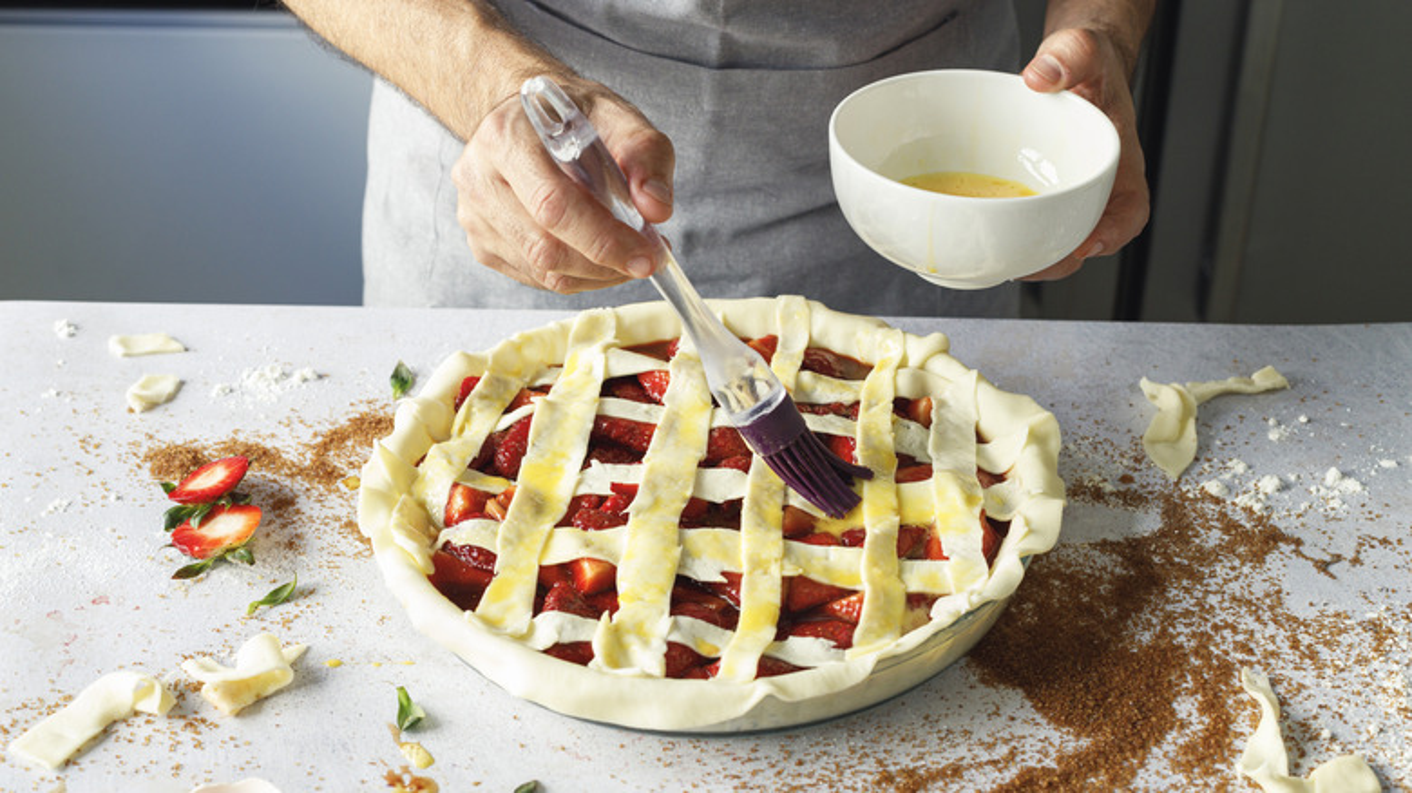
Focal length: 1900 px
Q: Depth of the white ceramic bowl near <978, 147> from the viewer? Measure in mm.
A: 768
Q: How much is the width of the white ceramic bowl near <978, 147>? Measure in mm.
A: 110
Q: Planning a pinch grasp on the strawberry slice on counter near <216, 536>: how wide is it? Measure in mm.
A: 22
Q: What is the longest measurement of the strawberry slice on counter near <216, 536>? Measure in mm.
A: 45
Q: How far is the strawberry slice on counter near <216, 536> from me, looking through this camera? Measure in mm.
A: 800
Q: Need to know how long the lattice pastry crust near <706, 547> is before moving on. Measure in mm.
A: 279
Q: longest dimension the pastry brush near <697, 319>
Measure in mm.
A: 213
